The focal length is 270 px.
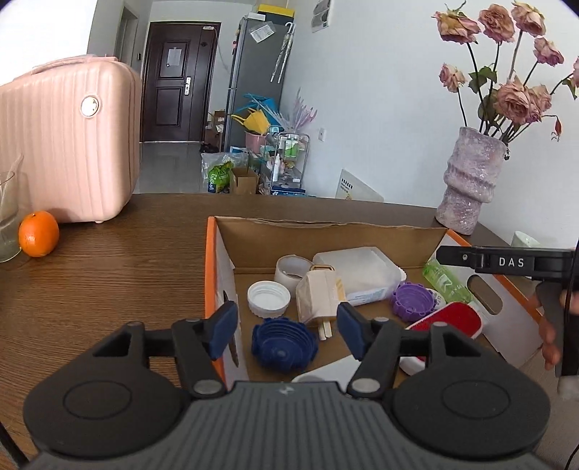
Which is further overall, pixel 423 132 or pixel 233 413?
pixel 423 132

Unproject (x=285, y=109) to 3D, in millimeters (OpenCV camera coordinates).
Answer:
(-28, -1350, 2533)

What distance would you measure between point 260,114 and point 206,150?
154.7 centimetres

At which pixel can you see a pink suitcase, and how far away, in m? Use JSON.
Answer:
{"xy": [69, 144], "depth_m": 0.251}

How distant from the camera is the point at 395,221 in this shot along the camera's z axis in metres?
0.527

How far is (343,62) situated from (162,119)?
11.662 ft

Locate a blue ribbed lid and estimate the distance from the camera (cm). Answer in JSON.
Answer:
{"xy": [283, 344], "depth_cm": 19.6}

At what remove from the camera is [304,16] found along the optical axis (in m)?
1.953

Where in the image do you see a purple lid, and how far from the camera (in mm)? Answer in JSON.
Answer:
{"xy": [413, 301], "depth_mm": 267}

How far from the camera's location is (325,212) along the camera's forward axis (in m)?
0.498

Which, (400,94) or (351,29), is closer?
(400,94)

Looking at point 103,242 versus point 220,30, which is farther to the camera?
point 220,30

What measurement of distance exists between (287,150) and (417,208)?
138.9cm

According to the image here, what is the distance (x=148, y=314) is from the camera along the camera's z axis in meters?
0.225

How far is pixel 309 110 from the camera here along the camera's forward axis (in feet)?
6.473

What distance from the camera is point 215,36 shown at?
3349 millimetres

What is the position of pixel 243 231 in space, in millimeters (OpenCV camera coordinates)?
(-46, -11, 276)

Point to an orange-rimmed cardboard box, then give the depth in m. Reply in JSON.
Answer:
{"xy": [212, 260], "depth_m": 0.199}

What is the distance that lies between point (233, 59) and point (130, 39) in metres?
1.788

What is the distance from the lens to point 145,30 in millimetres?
2837

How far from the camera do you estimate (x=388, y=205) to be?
0.607 metres
